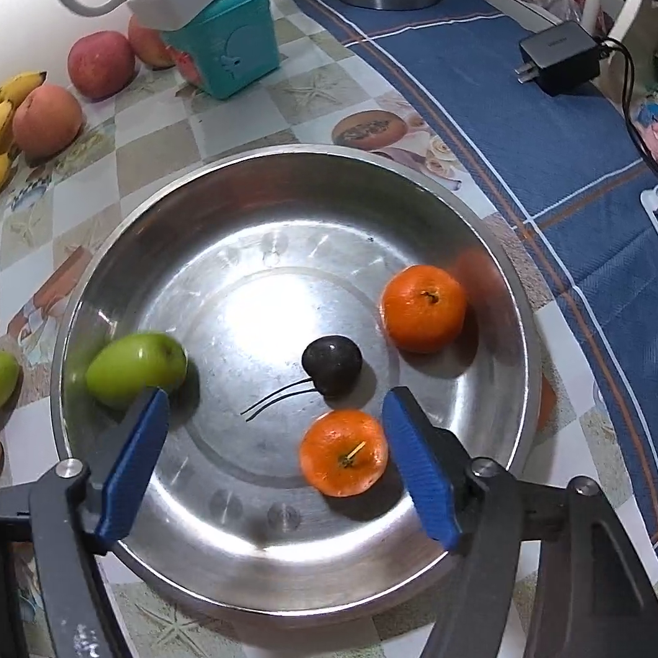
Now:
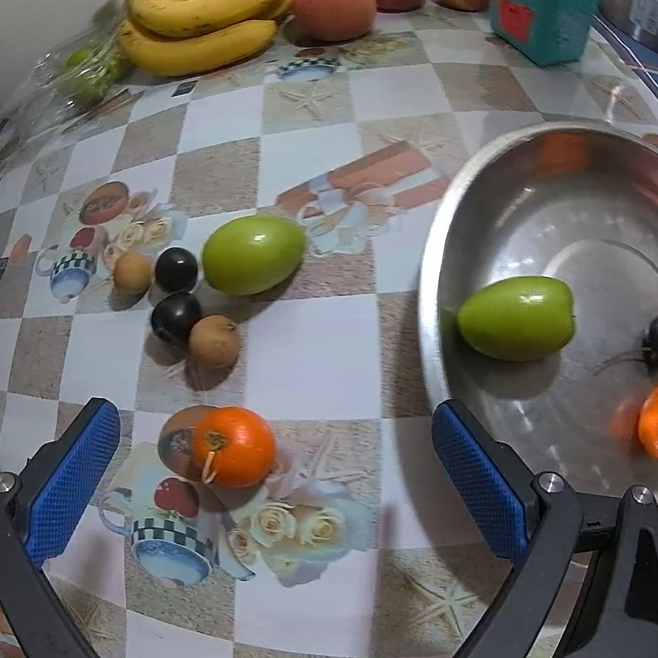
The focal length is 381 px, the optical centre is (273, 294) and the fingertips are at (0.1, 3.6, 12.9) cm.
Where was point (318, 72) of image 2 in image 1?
[35, 195]
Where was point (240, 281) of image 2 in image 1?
out of view
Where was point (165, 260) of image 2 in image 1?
out of view
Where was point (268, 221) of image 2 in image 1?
out of view
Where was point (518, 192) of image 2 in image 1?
[162, 257]
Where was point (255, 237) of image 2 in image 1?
out of view
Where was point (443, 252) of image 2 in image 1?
[69, 340]
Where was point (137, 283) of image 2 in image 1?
out of view
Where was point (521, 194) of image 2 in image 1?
[165, 258]
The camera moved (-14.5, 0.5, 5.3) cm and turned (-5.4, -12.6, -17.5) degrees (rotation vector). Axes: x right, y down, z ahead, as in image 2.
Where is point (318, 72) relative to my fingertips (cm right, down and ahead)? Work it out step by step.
In image 1: (35, 195)
Lens distortion: too large to triangulate
Depth by eye ≈ 26.2 cm
Right of the camera ≈ 3.6 cm
Down from the camera ≈ -17.5 cm
From the fingertips = (right, down, depth) - fingertips = (3.6, -17.5, 26.2) - (0.1, 3.6, 12.9) = (3.5, -21.1, 13.3) cm
Is that point where the fingertips would close? no
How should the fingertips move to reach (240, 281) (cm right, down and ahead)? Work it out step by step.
In image 1: out of view, so can't triangulate
Depth by eye ≈ 18.3 cm
Right of the camera = (x - centre x) * depth / focal length = (240 - 273) * 18.3 / 381 = -1.6 cm
Down from the camera = (y - centre y) * depth / focal length = (281 - 294) * 18.3 / 381 = -0.6 cm
From the fingertips = (right, down, depth) - fingertips = (-1.6, -0.6, 18.3) - (0.1, 3.6, 12.9) = (-1.7, -4.2, 5.4) cm
Is that point where the fingertips would close? no
